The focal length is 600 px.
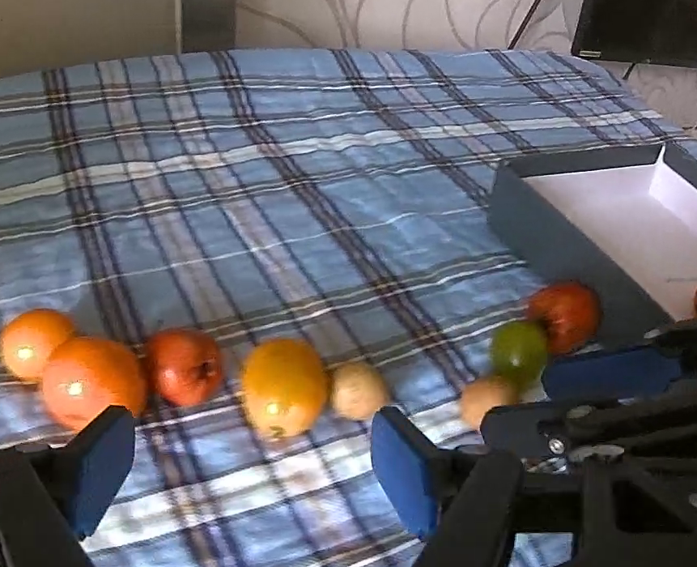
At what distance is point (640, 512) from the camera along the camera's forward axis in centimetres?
8.1

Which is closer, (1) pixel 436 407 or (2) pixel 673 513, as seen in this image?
(2) pixel 673 513

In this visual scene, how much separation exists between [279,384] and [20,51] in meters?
0.42

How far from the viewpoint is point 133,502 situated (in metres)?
0.19

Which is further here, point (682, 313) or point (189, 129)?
point (189, 129)

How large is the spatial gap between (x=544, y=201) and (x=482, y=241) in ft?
0.16

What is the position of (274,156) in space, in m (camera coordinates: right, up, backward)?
(-0.046, 0.081, -0.378)

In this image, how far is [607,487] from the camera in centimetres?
8.6

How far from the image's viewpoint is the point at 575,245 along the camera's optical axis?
29.0cm

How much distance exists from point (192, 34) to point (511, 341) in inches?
16.13

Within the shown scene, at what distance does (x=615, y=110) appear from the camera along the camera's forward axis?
1.780 feet

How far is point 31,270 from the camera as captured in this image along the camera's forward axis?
0.887 feet

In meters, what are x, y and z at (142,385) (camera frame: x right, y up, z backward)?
(-0.074, -0.038, -0.209)

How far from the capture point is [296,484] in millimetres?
212

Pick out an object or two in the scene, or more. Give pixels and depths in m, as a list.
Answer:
- yellow orange [284, 386]: 0.216 m
- plaid-covered bed [256, 159]: 0.372 m

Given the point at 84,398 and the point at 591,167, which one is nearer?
the point at 84,398

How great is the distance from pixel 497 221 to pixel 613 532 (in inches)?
11.22

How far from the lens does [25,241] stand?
0.29 m
